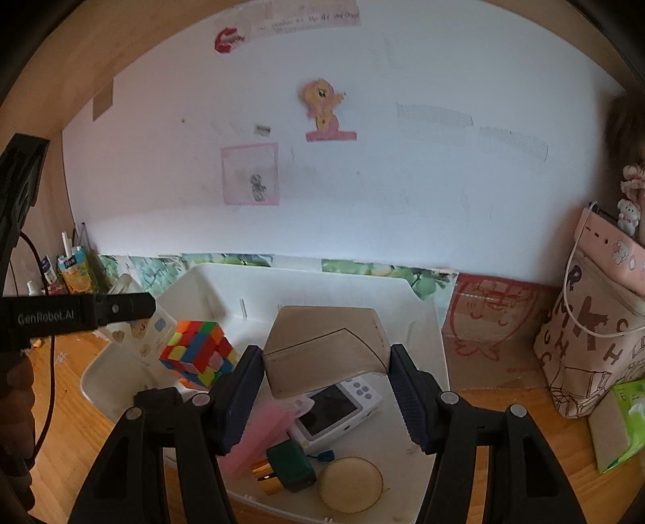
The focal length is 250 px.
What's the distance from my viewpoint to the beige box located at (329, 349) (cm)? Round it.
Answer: Approximately 11 centimetres.
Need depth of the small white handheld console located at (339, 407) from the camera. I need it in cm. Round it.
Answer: Approximately 21 centimetres.
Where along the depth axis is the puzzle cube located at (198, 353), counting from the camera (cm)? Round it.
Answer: Approximately 20 centimetres.
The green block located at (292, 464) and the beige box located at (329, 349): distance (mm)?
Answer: Approximately 112 millimetres.
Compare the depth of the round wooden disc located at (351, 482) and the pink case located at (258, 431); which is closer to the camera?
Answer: The round wooden disc.
